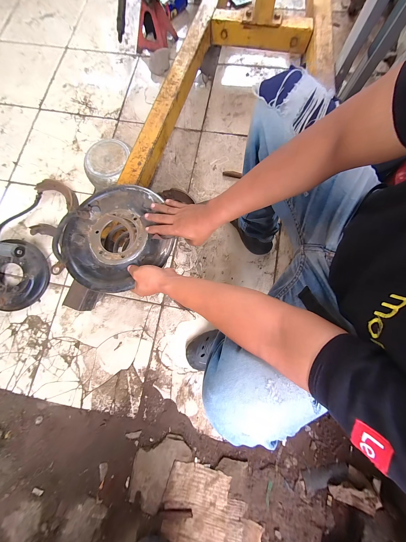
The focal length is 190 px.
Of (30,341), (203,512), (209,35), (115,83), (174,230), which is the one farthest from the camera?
(115,83)

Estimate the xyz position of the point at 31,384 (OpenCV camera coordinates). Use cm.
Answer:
(-61.1, 40.2, 66.1)

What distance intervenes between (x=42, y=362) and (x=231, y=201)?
0.86m

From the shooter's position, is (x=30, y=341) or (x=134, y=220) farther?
(x=30, y=341)

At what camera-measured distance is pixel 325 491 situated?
55.5 cm

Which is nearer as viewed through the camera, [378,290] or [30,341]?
[378,290]

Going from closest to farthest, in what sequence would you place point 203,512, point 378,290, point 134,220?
point 378,290 < point 134,220 < point 203,512

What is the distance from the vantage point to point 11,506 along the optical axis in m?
0.58

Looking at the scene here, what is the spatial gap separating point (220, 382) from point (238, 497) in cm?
64.6

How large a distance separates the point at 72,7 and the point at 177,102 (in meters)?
0.98

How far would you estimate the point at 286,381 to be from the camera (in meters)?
0.23

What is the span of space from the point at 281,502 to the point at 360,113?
3.104ft

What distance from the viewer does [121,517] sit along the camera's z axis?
1.892 feet

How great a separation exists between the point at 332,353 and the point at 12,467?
1.03m

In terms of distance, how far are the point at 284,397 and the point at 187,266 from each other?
0.56 meters

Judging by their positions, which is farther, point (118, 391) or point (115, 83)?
point (115, 83)

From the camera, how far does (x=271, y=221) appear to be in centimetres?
59.6

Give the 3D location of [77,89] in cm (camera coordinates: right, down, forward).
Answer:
(-60.1, -87.1, 89.1)

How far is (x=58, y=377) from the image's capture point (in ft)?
2.19

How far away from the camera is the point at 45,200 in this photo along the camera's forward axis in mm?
795

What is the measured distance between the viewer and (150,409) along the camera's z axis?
648 mm

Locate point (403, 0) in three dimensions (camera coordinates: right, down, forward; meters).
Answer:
(0.564, -0.762, 0.523)

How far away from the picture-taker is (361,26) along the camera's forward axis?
557mm
